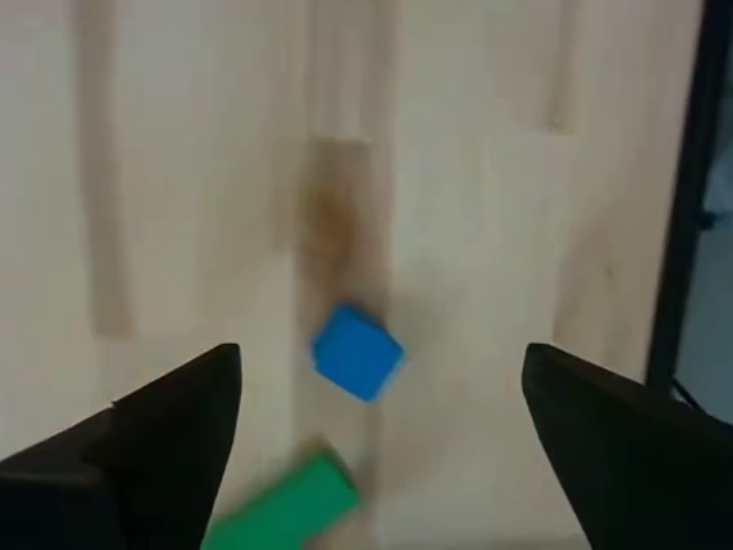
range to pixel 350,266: 243 mm
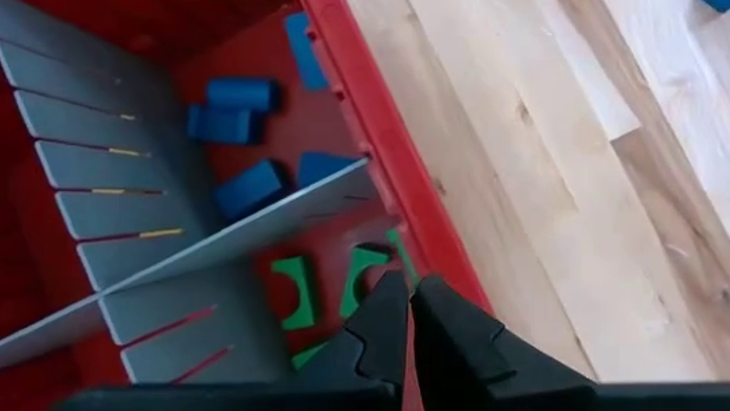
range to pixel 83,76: 316 mm
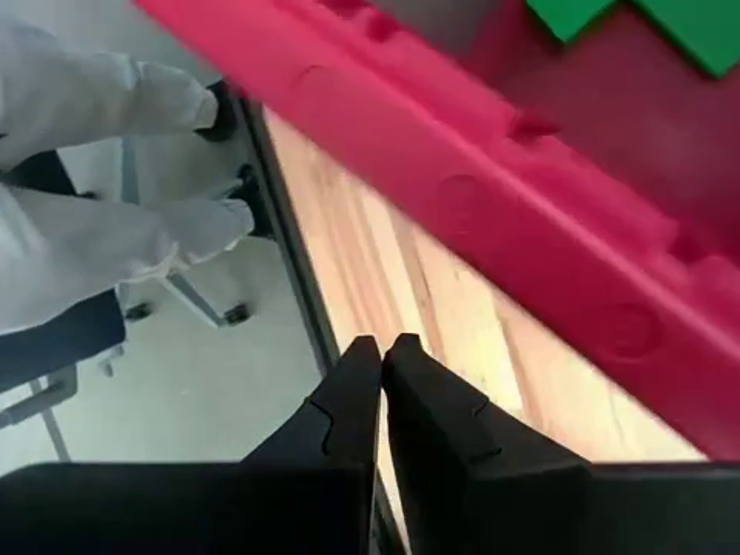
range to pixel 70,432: 1894 mm
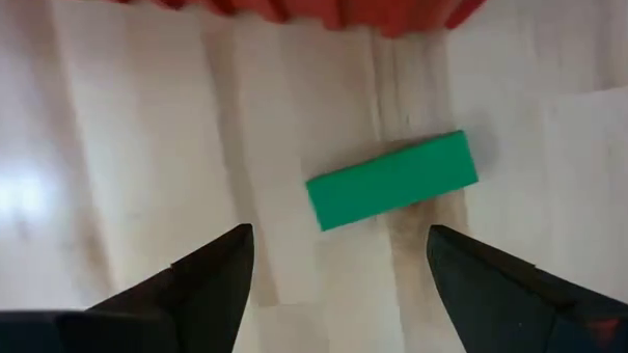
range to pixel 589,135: 184 mm
